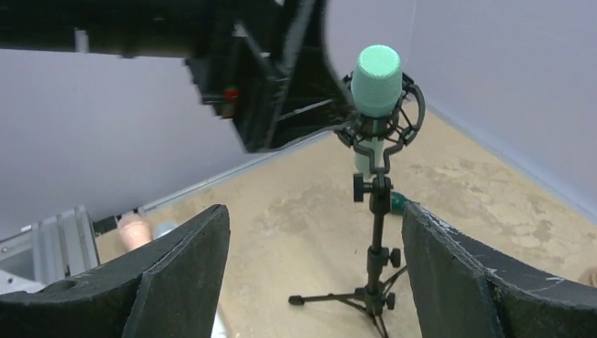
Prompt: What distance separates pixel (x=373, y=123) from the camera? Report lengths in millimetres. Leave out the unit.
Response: 365

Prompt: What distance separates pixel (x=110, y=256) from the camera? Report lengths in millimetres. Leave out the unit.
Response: 655

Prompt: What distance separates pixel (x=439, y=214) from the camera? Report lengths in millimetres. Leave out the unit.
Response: 654

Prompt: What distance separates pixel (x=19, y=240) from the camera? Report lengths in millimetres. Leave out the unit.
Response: 688

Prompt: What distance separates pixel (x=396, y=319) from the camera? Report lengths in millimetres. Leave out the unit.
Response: 532

